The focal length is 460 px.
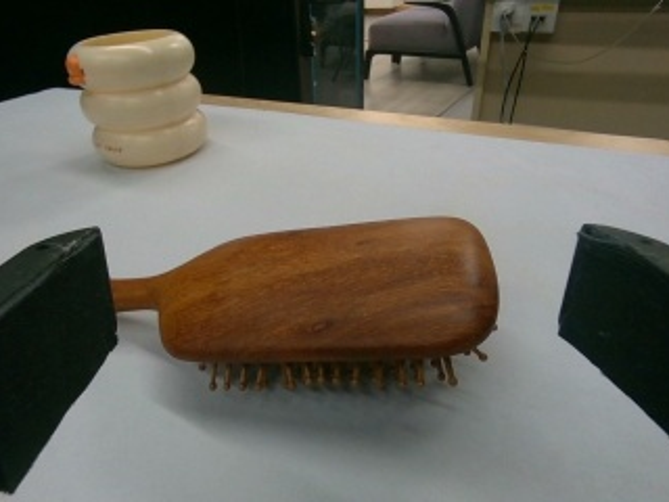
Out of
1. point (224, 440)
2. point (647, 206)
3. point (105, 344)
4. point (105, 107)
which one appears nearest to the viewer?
point (105, 344)

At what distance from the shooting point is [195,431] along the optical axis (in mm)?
167

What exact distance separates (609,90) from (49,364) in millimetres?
1569

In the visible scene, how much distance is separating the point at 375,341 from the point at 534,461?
68 mm

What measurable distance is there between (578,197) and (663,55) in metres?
1.241

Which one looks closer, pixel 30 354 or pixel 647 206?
pixel 30 354

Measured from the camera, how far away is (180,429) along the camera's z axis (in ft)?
0.551

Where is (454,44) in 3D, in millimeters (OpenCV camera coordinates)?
(839, -1448, 3242)

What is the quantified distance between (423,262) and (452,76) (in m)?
3.675

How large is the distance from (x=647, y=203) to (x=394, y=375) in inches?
8.83

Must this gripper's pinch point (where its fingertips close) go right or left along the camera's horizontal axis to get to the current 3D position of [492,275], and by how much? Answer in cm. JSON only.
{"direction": "right", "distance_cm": 5.2}

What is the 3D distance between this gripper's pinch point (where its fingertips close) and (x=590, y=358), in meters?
0.055

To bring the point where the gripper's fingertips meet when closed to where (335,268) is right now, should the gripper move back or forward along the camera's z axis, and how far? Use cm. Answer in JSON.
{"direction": "forward", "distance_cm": 5.7}

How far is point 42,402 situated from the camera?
0.066 metres

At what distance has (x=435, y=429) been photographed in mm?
167

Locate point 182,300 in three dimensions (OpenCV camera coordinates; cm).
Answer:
(-6.0, 1.9, 17.5)

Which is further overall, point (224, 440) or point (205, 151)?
point (205, 151)

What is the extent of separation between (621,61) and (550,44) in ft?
0.615

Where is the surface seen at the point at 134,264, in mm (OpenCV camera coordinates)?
(-119, 8, 263)

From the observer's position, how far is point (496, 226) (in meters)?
0.284

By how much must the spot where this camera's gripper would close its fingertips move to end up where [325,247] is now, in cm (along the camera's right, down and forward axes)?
(-0.5, -0.8, 7.0)

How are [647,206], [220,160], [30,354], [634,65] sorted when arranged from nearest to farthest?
[30,354]
[647,206]
[220,160]
[634,65]

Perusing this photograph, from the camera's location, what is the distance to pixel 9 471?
0.192 feet

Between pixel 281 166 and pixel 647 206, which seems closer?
pixel 647 206

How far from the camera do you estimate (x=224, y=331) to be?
0.160m

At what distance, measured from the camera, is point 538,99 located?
1.426 metres

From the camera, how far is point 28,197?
347 mm
